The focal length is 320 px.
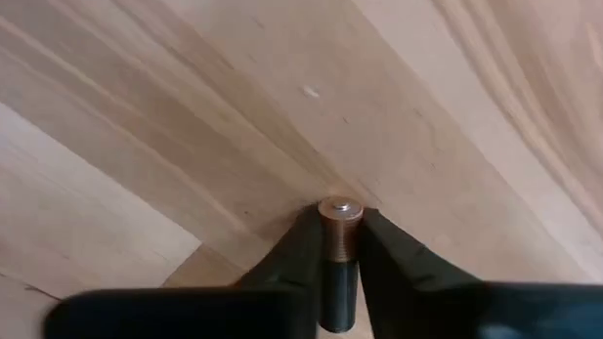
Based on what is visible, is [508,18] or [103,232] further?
[103,232]

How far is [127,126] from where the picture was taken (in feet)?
0.30

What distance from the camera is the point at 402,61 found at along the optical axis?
0.286 feet

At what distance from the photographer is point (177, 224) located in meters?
0.10

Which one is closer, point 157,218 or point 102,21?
point 102,21

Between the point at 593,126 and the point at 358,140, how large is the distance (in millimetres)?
74

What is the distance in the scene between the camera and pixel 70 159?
9.5cm

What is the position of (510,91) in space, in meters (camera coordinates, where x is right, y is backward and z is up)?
(0.061, -0.091, 0.023)

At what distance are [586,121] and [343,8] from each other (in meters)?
0.08

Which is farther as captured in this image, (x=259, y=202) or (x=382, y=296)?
(x=259, y=202)

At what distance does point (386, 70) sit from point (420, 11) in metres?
0.02

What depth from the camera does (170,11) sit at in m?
0.08

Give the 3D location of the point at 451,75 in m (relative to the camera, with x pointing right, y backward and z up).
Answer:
(0.043, -0.089, 0.027)

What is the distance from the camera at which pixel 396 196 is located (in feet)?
0.34

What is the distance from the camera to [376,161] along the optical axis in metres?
0.10

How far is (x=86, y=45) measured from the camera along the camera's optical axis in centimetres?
8.3

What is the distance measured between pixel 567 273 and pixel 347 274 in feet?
0.29

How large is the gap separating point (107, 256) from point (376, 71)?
4.16 inches

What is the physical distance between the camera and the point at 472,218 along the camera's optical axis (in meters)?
0.11

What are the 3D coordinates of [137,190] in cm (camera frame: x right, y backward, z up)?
(-5.1, -9.9, -0.6)

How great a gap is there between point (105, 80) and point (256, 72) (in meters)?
0.04
